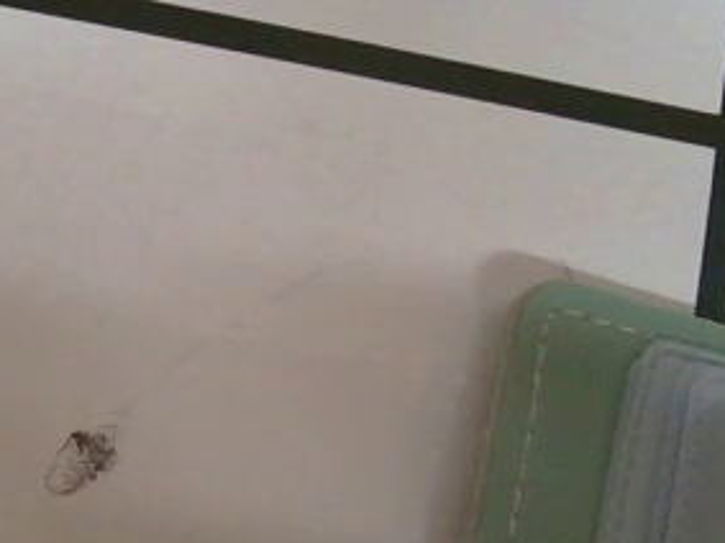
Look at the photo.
Prompt: In this image, which is closer: pixel column 621, row 80 or pixel column 116, row 516?
Response: It looks like pixel column 116, row 516 is nearer.

Prompt: From the camera, how far is pixel column 152, row 280? Roughly is fine.
Response: Estimated at 4 inches.

Prompt: Looking at this photo, what's the depth of pixel column 275, row 434? Roughly is fine.
Response: Depth: 4 inches.

Prompt: What distance separates pixel column 723, row 55 from the camera? Roughly is fine.
Response: 5 inches.

Prompt: camera to pixel column 546, row 523 distance pls
Roughly is fine.
Response: Close to 4 inches.

Prompt: Along the viewing direction, how far away is pixel column 329, row 454? Roughly is fine.
Response: The camera is 4 inches from pixel column 329, row 454.

Prompt: What's the length of the vector from pixel column 152, row 280 to pixel column 723, row 55? Roughly is fine.
Response: Around 3 inches, point to point.

